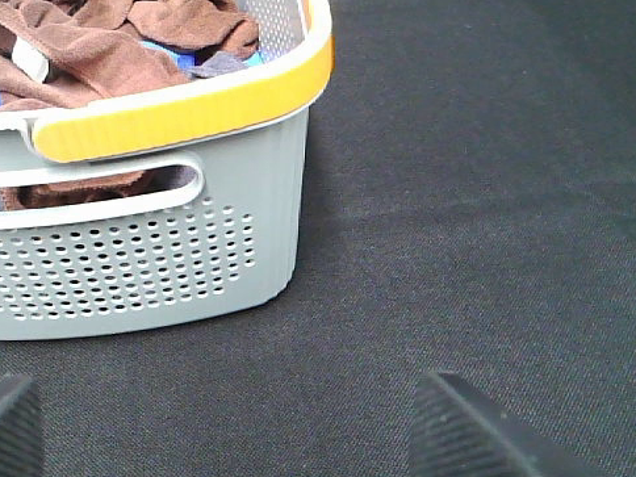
Horizontal and vertical move so the jaws point at the reddish-brown towel at x=91, y=34? Translate 3.3 inches left and 2.1 inches up.
does the grey perforated basket at x=124, y=258 fall within 20 inches of gripper tips
True or false? true
how far is the reddish-brown towel at x=91, y=34 in front of gripper along the direction its pointing 14.2 inches more.
